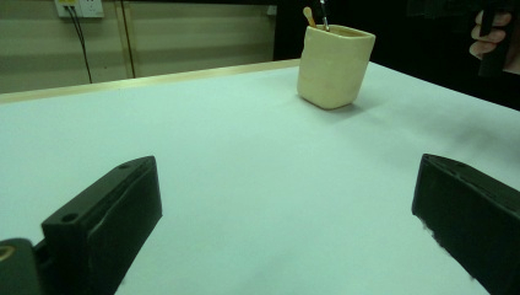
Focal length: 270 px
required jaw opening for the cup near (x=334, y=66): 98 millimetres
